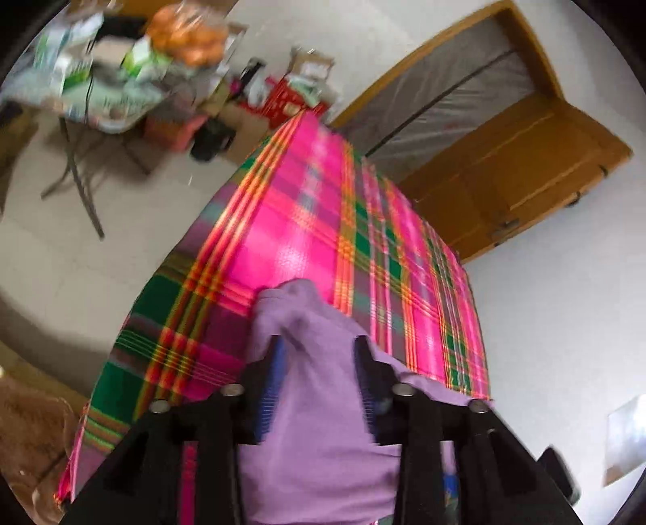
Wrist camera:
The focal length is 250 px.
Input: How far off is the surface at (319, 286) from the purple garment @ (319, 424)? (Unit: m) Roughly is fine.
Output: 0.14 metres
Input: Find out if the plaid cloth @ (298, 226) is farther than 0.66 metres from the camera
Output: nope
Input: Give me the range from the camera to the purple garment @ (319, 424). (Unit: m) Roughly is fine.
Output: 0.18 metres
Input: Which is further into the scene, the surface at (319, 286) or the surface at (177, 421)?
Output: the surface at (319, 286)
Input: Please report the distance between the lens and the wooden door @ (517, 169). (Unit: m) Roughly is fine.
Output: 1.00 metres
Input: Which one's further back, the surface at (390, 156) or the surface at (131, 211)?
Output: the surface at (390, 156)
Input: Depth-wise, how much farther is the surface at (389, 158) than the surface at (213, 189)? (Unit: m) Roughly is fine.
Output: 0.70 metres
